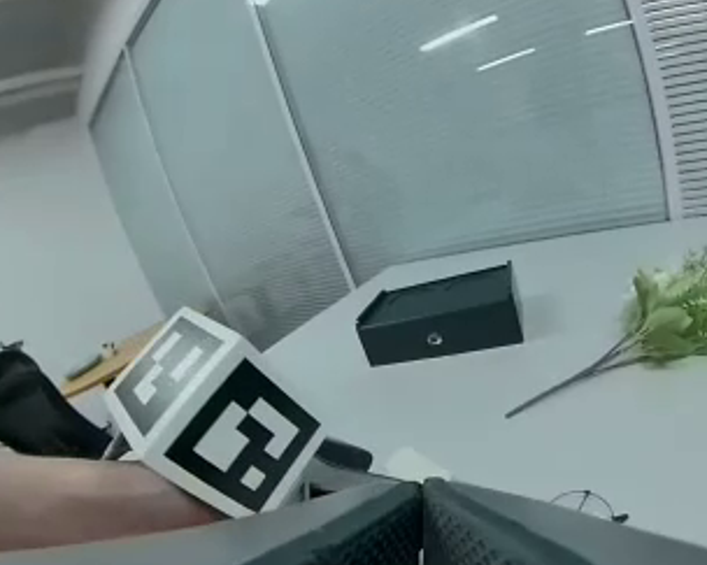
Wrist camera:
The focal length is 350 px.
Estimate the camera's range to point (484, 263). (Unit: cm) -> 87.7 centimetres
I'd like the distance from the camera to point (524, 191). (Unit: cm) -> 89.3 centimetres
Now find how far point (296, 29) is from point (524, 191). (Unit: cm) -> 98.0 centimetres
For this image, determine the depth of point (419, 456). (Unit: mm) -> 318 millimetres
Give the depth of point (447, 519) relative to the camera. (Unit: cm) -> 8.0 centimetres
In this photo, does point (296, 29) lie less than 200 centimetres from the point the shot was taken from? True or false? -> true
